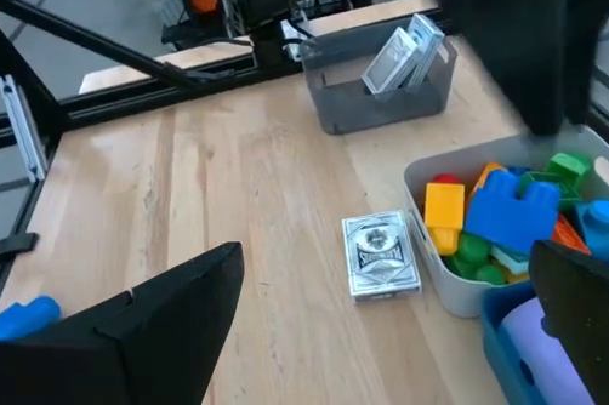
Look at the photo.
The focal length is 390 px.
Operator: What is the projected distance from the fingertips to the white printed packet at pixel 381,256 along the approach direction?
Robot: 24 centimetres.
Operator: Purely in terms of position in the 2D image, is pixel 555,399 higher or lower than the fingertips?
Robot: Lower.
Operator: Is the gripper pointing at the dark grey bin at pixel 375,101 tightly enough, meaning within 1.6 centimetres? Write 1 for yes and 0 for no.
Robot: 0
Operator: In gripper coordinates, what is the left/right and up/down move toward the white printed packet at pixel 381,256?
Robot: Right by 2 centimetres, down by 14 centimetres.
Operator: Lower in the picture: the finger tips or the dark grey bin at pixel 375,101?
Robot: The finger tips.
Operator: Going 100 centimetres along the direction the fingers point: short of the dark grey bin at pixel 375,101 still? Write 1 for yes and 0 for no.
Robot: 0
